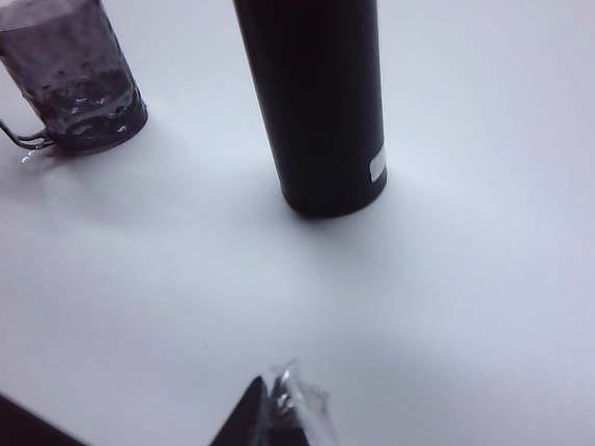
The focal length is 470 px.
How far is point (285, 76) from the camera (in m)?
0.212
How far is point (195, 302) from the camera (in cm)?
24.0
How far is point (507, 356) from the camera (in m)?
0.193
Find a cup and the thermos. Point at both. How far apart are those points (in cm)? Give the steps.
Cup: at (69, 67), depth ≈ 31.8 cm
Thermos: at (313, 73), depth ≈ 20.9 cm
Offset in the image plane ≈ 16.6 cm
Depth offset = 31.8 - 20.9 = 10.9 cm
Straight-line distance = √(offset in the image plane² + depth offset²) = √(16.6² + 10.9²) = 19.9 cm
